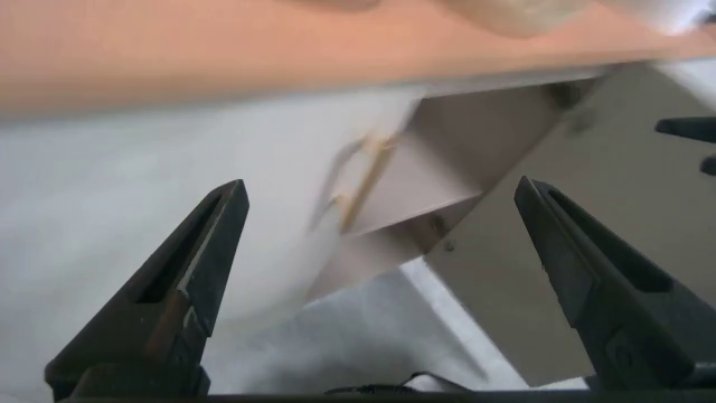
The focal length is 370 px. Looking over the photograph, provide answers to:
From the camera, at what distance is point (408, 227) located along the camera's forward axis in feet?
3.265

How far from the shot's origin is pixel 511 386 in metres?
1.004

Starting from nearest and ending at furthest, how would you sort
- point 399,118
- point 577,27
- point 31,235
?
point 31,235, point 399,118, point 577,27

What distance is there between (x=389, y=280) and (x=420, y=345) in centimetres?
18.6

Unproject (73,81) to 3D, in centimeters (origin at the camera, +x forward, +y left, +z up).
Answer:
(12.8, 10.1, 4.4)

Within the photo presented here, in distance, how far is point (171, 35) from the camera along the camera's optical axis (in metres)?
0.157

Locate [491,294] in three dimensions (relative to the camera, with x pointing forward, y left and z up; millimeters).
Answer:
(833, -307, -205)

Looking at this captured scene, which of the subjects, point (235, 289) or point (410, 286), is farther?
point (410, 286)

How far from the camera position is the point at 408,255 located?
0.966m

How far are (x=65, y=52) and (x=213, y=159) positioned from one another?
9.3 cm

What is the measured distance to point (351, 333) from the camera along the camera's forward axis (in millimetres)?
907

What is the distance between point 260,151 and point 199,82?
0.271 ft

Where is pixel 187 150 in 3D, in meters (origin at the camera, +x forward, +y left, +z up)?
(0.201, 0.094, 0.030)

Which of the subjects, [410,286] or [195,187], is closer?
[195,187]

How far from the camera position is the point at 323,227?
0.413 m

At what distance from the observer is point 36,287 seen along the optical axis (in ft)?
0.769

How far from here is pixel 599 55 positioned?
36.0cm

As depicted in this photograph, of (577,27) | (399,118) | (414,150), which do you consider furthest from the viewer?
(414,150)

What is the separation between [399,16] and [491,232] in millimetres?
610

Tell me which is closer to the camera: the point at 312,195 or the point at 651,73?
the point at 312,195

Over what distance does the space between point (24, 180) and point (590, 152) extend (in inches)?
25.93

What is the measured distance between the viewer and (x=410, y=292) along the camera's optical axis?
1.022 metres

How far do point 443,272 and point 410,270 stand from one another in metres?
0.141
